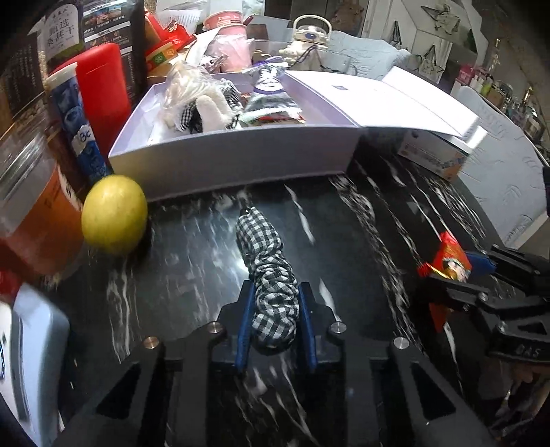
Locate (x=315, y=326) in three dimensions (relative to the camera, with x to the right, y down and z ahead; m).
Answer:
(0.017, 0.039, 0.081)

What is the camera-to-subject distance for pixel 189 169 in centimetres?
15.6

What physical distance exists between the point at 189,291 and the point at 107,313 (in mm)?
70

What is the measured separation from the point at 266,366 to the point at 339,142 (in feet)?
0.62

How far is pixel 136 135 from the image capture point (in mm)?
178

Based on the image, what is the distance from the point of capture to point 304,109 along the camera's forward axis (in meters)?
0.26

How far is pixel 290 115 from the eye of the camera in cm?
23.0

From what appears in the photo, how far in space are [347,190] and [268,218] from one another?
0.291 ft

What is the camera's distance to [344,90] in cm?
22.4

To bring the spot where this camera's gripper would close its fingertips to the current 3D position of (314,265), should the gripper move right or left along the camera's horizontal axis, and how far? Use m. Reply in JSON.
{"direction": "right", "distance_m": 0.029}

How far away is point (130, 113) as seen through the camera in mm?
185

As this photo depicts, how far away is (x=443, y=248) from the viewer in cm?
12.6

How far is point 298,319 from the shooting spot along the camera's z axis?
3.99 inches

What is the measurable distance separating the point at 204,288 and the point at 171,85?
0.753ft

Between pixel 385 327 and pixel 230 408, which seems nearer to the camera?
pixel 230 408

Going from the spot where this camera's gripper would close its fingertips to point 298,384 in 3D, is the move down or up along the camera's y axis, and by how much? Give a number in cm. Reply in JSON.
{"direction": "down", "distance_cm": 5.6}

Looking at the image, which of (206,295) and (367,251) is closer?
(206,295)

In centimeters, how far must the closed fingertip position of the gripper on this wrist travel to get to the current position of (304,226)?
6.1

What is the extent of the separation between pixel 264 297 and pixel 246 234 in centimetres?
4.7

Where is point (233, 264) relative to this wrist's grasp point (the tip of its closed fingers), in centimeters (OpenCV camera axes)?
(-2.8, -1.2, 1.4)

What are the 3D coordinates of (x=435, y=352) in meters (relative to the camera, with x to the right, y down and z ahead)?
(0.129, 0.096, 0.111)

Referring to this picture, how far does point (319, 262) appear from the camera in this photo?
151 mm

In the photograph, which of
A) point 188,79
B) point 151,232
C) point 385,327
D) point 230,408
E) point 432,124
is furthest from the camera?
point 432,124

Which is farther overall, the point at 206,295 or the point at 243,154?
the point at 243,154

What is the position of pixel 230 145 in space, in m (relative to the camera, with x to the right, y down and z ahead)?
(-0.034, -0.067, 0.152)

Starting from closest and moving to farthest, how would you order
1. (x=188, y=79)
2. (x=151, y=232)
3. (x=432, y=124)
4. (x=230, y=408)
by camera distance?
(x=230, y=408) → (x=151, y=232) → (x=188, y=79) → (x=432, y=124)

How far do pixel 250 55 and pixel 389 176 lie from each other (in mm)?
340
